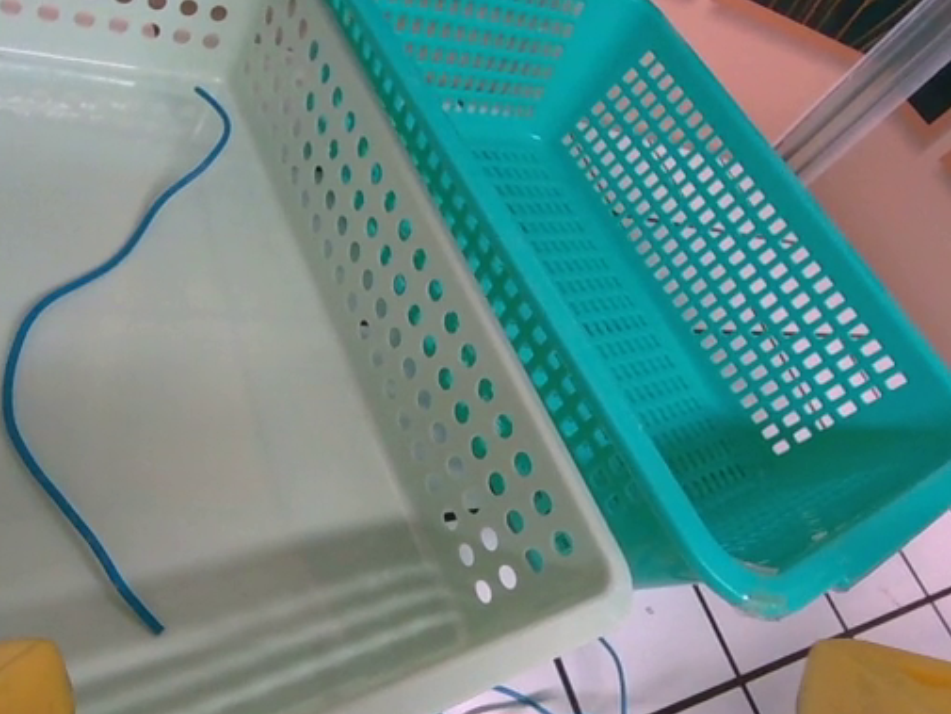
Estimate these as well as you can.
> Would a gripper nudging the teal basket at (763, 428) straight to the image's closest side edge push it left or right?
right
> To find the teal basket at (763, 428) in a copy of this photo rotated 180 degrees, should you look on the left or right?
left
